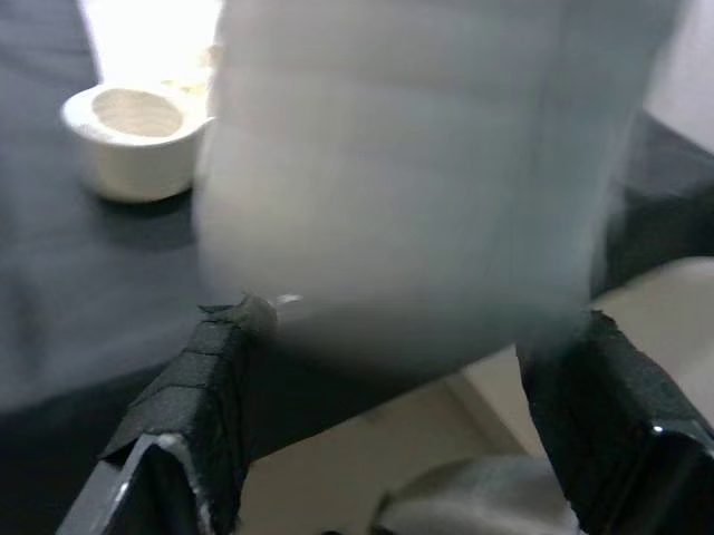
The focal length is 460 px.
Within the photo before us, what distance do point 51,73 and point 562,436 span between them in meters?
0.325

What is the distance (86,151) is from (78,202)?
23mm

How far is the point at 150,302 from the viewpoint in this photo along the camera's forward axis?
0.175 meters

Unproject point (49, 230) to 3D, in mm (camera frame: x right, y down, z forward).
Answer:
(-132, -16, 188)

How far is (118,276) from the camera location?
0.591 ft

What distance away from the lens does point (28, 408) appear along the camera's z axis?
138 mm

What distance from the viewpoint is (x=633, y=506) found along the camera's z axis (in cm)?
6.5

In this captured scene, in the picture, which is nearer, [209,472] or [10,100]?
[209,472]

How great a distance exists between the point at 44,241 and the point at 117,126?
0.068 meters

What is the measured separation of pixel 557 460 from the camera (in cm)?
8.1

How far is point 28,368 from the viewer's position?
0.146 m

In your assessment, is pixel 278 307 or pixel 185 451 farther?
pixel 278 307

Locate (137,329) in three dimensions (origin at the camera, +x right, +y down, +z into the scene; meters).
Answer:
(-0.083, 0.022, 0.166)

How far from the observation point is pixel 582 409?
7.6cm

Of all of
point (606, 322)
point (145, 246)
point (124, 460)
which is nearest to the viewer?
point (124, 460)

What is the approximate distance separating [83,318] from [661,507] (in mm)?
176

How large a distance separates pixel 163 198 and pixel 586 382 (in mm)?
205

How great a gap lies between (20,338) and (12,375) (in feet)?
0.046

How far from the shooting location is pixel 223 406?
2.86 inches

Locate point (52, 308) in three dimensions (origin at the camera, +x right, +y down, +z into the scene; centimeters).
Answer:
(-11.3, 1.4, 16.3)

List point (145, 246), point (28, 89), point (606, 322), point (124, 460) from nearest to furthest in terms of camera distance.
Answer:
point (124, 460), point (606, 322), point (145, 246), point (28, 89)

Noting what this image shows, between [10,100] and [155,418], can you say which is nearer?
[155,418]

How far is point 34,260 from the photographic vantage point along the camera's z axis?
6.91 inches
